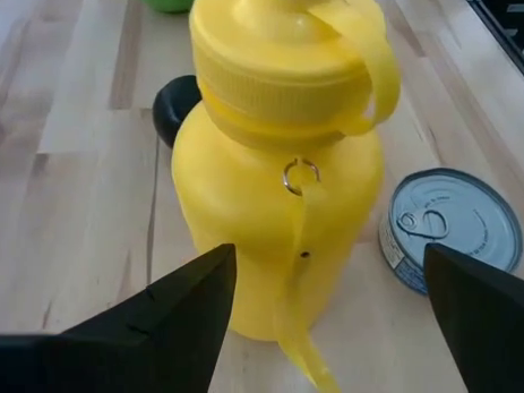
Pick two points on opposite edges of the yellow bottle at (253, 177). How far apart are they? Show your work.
Real size ≈ 6.6 cm
Endpoints: (172, 167), (377, 193)
Size in the image = √((377 - 172)² + (193 - 167)²) = 207 px
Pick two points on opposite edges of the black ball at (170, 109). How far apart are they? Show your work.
Real size ≈ 4.6 cm
Endpoints: (157, 131), (192, 75)
Size in the image = √((192 - 157)² + (131 - 75)²) = 66 px
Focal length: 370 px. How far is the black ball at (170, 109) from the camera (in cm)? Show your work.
Distance from the camera = focal length · real size / size in the image = 370 · 4.6 / 66 = 25.8 cm
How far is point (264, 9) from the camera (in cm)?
7.8
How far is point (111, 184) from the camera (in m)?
0.26
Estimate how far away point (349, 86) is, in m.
0.08
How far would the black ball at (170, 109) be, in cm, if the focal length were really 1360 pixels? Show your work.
Distance from the camera = focal length · real size / size in the image = 1360 · 4.6 / 66 = 94.8 cm
